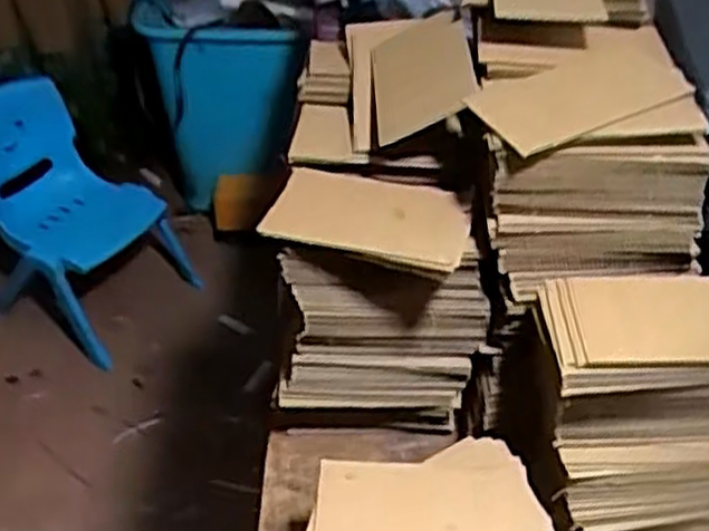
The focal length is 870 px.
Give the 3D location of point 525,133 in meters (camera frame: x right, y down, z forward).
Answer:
(0.130, -0.101, 0.658)

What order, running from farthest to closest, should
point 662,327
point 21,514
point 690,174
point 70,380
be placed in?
1. point 70,380
2. point 21,514
3. point 662,327
4. point 690,174

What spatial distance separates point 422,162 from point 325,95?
13.9 cm

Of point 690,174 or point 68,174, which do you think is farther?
point 68,174

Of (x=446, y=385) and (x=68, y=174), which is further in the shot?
(x=68, y=174)

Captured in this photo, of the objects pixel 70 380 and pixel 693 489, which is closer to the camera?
pixel 693 489

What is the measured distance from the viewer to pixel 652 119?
55.6 centimetres

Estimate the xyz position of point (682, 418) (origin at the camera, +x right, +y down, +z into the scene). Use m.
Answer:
(0.218, 0.102, 0.571)

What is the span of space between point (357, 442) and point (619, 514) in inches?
8.85

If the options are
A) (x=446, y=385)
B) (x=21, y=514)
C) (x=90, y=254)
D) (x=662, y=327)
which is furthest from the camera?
(x=90, y=254)

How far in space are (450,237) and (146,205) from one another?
4.795 ft

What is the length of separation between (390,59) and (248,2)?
136.3 cm

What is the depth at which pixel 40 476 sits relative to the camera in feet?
5.429

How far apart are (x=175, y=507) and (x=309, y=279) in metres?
1.152

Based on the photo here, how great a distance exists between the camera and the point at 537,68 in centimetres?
60.7

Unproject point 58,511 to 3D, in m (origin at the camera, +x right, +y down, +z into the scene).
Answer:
(-0.535, 0.446, 1.610)

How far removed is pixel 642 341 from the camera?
618 millimetres

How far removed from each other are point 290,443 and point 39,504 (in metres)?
1.077

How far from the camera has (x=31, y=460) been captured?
1.674m

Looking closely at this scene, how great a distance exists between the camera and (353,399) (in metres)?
0.699

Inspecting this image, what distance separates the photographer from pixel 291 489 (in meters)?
0.698

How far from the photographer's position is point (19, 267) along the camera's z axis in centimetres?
203.1

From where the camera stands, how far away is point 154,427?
176.4cm
